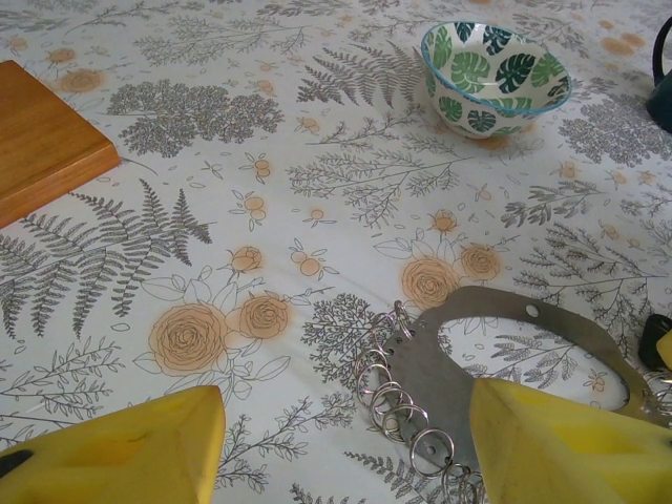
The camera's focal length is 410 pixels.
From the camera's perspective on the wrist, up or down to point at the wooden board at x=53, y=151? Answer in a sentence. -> Judging by the wrist camera, the tool tip reaches alignment with the wooden board by moving up.
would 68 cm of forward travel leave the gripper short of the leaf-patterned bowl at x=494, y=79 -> No.
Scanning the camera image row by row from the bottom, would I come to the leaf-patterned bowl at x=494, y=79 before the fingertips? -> No.
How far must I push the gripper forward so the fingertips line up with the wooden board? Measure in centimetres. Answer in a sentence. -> Counting only the direction the gripper points, the wooden board is ahead of the jaw tips by 18.7 cm.
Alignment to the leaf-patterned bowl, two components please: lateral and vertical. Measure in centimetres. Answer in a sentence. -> To face the leaf-patterned bowl head-on, the hand should translate 13.8 cm to the right and 5.2 cm up.
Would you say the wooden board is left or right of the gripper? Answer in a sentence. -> The lateral correction needed for the wooden board is to the left.
